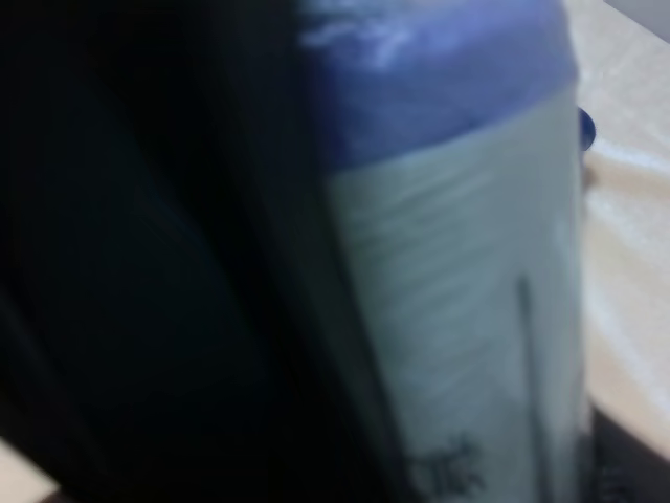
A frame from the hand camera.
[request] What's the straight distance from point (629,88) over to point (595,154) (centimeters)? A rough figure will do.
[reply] It's about 7 centimeters.
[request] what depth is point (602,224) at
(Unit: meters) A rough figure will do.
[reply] Looks like 0.41 meters.
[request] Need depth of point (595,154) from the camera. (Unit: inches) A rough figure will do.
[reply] It's 17 inches away.
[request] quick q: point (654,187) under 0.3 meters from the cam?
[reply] No.
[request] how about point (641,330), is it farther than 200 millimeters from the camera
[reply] Yes.
